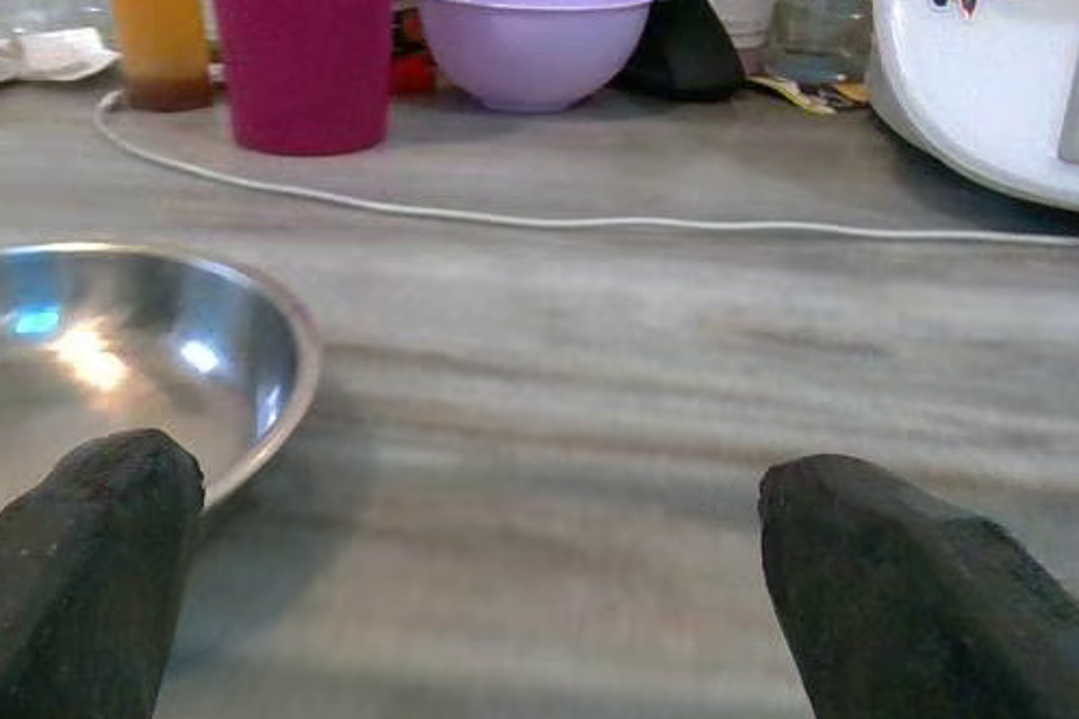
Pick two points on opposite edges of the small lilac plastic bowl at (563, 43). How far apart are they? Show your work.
Physical size ≈ 11.9 cm
Opposite edges: (428, 43), (637, 43)
Size in pixels = 637 - 428 = 209 px
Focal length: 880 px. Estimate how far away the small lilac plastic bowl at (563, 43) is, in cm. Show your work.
Depth = focal length * physical size / size in pixels = 880 * 11.9 / 209 = 50.1 cm
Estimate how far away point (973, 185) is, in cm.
40.4
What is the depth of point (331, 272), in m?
0.322
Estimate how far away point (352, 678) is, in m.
0.163
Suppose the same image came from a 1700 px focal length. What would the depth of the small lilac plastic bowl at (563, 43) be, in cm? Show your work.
Depth = focal length * physical size / size in pixels = 1700 * 11.9 / 209 = 96.8 cm
